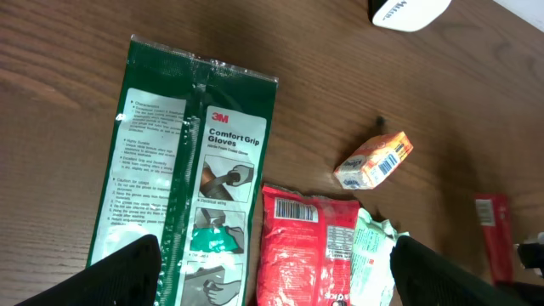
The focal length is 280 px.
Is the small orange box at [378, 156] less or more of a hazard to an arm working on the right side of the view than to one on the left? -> more
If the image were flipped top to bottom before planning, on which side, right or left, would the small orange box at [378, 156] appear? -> right
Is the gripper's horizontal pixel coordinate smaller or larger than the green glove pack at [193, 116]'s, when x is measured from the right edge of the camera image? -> smaller
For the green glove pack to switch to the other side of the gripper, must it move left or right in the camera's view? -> right
